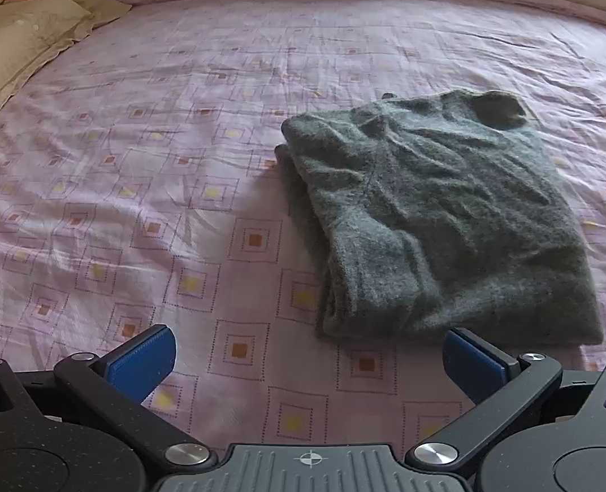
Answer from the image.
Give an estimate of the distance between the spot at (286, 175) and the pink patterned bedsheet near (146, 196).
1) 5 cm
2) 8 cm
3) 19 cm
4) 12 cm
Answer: 4
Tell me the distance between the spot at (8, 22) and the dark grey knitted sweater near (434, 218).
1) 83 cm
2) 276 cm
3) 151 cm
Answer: 1
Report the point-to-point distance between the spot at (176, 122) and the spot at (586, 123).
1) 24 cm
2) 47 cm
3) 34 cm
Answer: 2
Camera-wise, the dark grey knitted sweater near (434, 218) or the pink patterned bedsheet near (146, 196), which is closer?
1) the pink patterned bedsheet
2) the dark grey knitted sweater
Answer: 2
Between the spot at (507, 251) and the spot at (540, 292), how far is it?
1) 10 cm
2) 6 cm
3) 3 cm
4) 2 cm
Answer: 3
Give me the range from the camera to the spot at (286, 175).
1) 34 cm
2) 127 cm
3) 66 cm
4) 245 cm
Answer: 1
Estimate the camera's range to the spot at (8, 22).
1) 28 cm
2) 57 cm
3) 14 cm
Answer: 2
